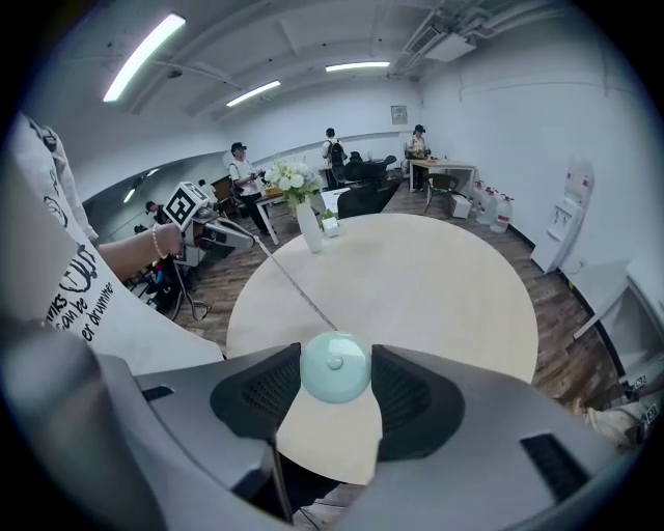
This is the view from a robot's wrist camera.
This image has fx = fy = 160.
- Do you think pixel (339, 410) or the tape measure near (335, 366) is closer to the camera?
(A) the tape measure near (335, 366) (B) pixel (339, 410)
- A
- Between pixel (419, 259) and pixel (443, 151), which is further from where the shot was taken?
(A) pixel (443, 151) (B) pixel (419, 259)
- A
- Distance between the tape measure near (335, 366) and pixel (339, 410) please
(A) 0.10m (B) 0.06m (C) 0.26m (D) 0.16m
- C
- Would you say pixel (210, 145) or pixel (191, 269) is farther from the camera?
(A) pixel (191, 269) (B) pixel (210, 145)
- B
- whats closer to the camera pixel (301, 411) or pixel (396, 164)
(A) pixel (396, 164) (B) pixel (301, 411)
- B
